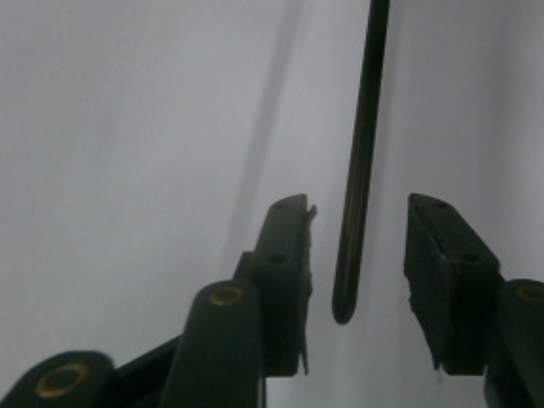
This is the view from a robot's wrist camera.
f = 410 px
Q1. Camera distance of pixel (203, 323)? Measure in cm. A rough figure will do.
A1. 6 cm

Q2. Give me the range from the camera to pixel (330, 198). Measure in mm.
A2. 157 mm

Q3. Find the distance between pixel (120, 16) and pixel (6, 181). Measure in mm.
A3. 78 mm

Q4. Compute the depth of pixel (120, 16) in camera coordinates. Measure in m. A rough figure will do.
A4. 0.17 m

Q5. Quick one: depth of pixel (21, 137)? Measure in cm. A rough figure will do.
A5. 16 cm

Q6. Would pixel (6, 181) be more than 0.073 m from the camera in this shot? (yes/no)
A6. Yes

